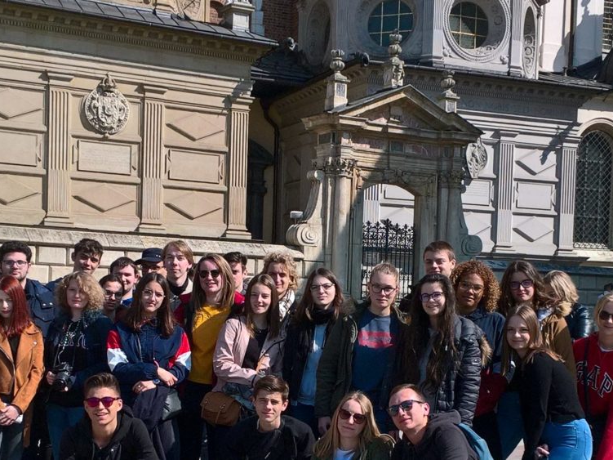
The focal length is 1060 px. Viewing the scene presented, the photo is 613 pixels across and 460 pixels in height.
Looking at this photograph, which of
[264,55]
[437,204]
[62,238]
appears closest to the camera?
[62,238]

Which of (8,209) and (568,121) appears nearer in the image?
(8,209)

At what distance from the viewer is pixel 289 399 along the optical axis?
24.1 ft

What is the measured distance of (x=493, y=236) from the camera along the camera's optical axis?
2660 cm

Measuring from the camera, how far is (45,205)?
21353 millimetres

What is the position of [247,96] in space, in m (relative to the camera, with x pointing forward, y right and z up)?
(23.58, -1.31, 2.97)

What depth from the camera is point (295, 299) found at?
8.31m

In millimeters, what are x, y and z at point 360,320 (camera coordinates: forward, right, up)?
(6971, 356, -599)

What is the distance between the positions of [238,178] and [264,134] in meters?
4.66

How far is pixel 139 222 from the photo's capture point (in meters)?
22.3

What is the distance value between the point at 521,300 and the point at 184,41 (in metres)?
16.3

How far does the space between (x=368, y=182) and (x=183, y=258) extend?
1132 centimetres

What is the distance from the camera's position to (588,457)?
21.6 ft

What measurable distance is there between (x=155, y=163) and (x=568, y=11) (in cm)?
1409

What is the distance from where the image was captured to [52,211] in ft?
70.0

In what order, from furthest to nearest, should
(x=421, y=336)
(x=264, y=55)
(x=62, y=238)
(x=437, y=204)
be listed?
(x=264, y=55) > (x=437, y=204) > (x=62, y=238) > (x=421, y=336)

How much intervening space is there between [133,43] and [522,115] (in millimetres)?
10207

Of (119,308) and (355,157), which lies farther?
(355,157)

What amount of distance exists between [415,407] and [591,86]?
2283 cm

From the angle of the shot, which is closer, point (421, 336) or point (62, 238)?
point (421, 336)

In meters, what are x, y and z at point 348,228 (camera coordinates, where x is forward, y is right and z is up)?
(19.04, 0.75, 0.03)

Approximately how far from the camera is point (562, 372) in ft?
21.7

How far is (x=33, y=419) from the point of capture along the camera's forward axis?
24.7ft
